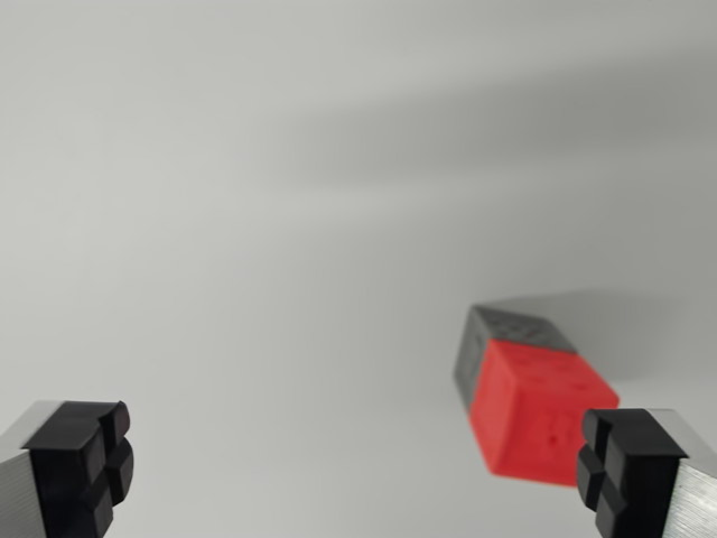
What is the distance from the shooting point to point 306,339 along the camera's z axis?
15.15 inches

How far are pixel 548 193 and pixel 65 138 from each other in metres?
0.301

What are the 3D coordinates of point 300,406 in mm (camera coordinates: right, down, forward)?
(-46, 95, 397)

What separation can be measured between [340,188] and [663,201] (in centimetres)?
20.8

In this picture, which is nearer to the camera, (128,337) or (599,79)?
(599,79)

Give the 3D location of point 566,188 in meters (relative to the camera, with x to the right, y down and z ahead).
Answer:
(0.127, -0.053, 0.364)

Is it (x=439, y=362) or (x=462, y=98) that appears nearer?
(x=462, y=98)

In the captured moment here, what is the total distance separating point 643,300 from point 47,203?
1.283 feet

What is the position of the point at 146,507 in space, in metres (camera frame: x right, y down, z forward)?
(-0.160, 0.171, 0.413)

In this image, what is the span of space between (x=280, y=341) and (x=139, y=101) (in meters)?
0.174

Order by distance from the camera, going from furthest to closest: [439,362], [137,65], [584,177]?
[439,362] > [584,177] > [137,65]

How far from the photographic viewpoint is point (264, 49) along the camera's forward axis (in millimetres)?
337

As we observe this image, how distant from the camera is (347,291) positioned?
377 millimetres

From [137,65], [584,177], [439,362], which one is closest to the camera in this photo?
[137,65]

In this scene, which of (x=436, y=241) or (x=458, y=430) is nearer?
(x=436, y=241)

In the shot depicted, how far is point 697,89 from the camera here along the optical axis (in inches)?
13.81

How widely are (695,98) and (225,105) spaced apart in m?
0.288

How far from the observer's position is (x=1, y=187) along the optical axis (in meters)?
0.353

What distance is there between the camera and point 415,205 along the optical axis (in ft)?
1.193

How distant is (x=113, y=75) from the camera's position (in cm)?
33.8

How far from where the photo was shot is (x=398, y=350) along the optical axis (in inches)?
15.31

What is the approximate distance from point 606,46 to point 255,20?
0.686ft

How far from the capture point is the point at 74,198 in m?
0.356
